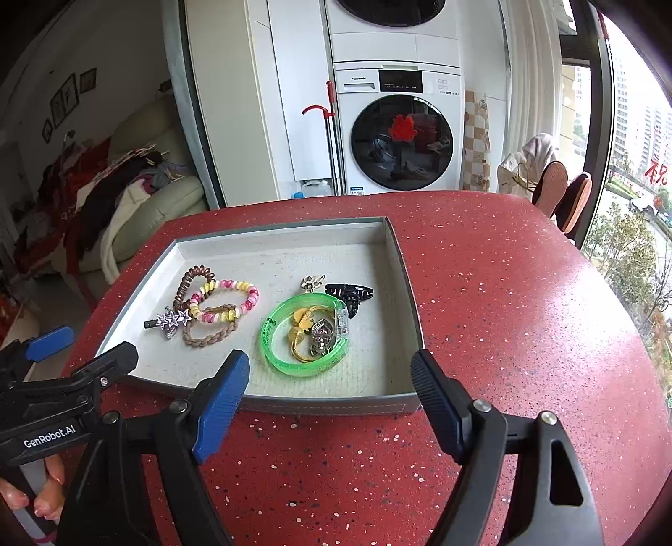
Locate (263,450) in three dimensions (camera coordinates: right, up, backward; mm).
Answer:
(-45, -112, -148)

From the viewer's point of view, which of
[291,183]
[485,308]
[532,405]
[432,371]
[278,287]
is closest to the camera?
[432,371]

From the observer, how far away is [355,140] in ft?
3.51

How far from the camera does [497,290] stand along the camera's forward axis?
230mm

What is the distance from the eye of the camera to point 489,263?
10.30 inches

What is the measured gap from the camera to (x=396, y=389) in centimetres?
17.1

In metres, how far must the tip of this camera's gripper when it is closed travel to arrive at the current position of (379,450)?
0.08

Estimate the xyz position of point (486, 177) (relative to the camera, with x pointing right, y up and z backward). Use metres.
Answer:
(0.846, 0.585, -1.106)

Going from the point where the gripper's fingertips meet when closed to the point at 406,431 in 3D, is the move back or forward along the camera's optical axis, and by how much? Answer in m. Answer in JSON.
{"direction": "forward", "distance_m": 0.019}

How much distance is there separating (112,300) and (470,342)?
466 mm

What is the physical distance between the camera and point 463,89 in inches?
31.74

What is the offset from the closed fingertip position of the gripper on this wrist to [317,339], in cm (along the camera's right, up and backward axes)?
(-1.0, -0.6, -7.4)

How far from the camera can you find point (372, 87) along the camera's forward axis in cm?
88.1

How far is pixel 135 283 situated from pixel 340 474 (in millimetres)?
384

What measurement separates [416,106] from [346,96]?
0.32 meters

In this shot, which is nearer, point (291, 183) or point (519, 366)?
point (519, 366)

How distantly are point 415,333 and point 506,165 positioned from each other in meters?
0.96

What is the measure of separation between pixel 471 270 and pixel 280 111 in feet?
3.85

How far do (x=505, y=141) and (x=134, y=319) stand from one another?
5.510 ft

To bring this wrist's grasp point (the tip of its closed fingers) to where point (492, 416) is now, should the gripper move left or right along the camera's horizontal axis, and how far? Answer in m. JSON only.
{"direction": "right", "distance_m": 0.048}

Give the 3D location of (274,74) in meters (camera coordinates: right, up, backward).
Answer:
(-0.250, 0.975, -0.871)

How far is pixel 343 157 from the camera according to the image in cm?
111.2

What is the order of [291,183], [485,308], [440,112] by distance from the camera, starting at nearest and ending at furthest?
[485,308] < [440,112] < [291,183]

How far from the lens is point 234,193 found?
1034 millimetres

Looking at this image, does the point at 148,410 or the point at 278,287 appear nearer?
the point at 148,410

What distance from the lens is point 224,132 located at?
32.92 inches

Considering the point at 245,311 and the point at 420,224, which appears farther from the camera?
the point at 420,224
